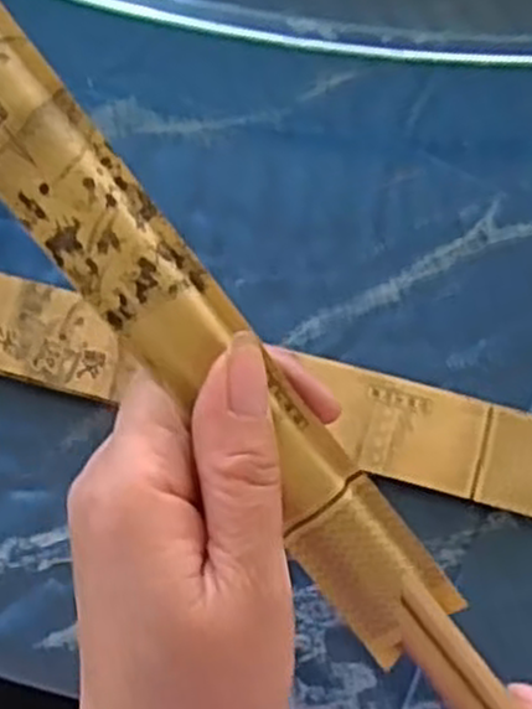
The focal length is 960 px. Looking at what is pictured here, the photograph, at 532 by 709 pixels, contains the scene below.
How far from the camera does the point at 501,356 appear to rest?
1.071ft

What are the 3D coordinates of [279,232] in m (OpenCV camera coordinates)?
(0.004, -0.042, 0.333)

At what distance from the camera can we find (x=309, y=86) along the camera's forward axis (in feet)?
1.137

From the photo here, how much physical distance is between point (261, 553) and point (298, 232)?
144 millimetres

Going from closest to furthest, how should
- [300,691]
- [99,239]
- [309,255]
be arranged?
[99,239], [300,691], [309,255]

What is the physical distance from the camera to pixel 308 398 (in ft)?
0.787

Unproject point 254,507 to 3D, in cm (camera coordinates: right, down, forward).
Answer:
(-0.3, 3.5, 22.0)

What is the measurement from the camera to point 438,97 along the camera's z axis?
0.350m

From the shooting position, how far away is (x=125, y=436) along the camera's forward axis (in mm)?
225

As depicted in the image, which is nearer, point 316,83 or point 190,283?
point 190,283

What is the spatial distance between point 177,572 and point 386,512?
0.061 m

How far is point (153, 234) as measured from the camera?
23.1 centimetres

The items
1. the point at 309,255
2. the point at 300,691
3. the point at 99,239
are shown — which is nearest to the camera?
the point at 99,239

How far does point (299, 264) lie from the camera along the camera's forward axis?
330mm

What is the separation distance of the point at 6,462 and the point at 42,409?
0.020m

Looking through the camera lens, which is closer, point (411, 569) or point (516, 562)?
point (411, 569)

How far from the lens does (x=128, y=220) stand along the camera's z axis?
22.8 cm

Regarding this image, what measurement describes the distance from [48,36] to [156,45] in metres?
0.038

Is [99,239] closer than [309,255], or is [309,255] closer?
[99,239]

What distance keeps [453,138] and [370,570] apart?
17.0cm

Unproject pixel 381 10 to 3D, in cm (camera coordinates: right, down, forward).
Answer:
(4.2, -12.6, 36.2)

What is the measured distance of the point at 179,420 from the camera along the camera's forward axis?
0.751 feet

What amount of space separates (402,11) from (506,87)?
1.88 inches
